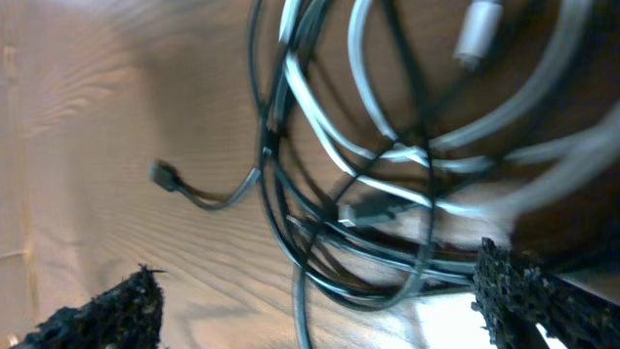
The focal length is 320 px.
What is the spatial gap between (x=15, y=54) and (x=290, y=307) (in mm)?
836

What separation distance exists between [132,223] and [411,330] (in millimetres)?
291

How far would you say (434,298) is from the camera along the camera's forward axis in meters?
0.127

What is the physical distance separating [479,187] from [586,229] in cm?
3.1

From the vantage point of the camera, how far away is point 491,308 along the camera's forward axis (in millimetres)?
77

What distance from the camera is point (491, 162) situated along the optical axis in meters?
0.111

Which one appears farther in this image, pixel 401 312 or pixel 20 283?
pixel 20 283

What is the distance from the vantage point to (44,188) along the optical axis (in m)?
0.569

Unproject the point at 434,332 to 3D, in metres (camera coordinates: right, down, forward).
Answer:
(0.051, 0.064, 0.128)

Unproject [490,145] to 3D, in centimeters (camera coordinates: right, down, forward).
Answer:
(6.3, -1.0, 11.1)

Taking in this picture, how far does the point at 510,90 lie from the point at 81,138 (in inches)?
18.63

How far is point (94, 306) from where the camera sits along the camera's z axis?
7.1 centimetres

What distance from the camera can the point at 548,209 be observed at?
0.102 m

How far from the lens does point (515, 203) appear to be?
0.353 feet

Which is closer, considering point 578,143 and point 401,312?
point 578,143

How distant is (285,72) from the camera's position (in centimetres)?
16.9

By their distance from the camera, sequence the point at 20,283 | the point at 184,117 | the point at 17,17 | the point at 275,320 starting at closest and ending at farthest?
1. the point at 275,320
2. the point at 184,117
3. the point at 17,17
4. the point at 20,283

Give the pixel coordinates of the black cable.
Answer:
(263, 116)
